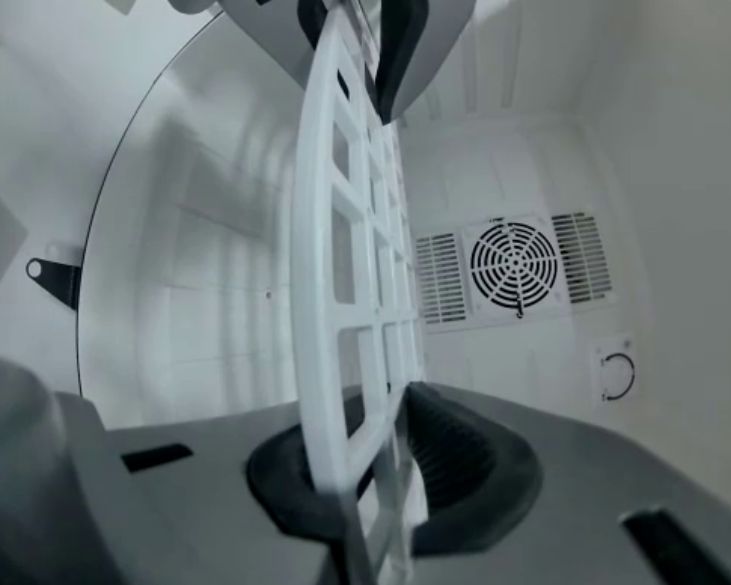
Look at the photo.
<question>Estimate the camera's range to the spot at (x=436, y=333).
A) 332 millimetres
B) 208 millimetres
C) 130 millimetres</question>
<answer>B) 208 millimetres</answer>
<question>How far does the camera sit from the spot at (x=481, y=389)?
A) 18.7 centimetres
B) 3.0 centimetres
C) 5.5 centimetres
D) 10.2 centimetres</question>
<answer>A) 18.7 centimetres</answer>
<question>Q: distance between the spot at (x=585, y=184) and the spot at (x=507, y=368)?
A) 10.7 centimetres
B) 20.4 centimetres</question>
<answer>B) 20.4 centimetres</answer>
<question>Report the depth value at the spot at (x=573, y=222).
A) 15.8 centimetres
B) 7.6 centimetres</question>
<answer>A) 15.8 centimetres</answer>
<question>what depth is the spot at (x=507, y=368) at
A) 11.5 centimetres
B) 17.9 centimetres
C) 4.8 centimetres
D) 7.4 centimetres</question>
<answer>B) 17.9 centimetres</answer>
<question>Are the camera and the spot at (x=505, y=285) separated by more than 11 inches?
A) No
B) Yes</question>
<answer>A) No</answer>
